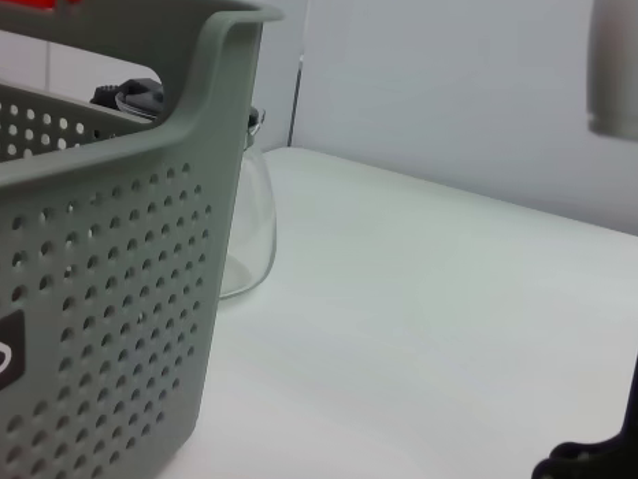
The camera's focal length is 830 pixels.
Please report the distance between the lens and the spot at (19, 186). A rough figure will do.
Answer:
roughly 21 centimetres
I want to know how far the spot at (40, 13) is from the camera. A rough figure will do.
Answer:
roughly 39 centimetres
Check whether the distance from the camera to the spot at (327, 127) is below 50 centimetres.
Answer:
nope
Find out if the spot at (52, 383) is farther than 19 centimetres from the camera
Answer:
yep
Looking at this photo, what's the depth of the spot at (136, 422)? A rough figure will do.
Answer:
roughly 31 centimetres
